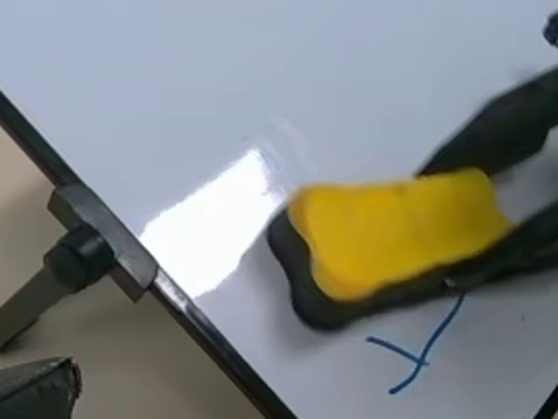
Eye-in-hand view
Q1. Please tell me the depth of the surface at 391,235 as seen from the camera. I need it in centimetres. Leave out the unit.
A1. 22.0

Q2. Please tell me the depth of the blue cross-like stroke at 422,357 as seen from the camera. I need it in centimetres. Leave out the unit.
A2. 22.8

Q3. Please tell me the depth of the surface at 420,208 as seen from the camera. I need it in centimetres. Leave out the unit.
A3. 22.9

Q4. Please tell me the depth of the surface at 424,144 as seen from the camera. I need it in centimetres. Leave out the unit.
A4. 26.4

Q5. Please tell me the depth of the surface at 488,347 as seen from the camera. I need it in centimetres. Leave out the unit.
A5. 23.9

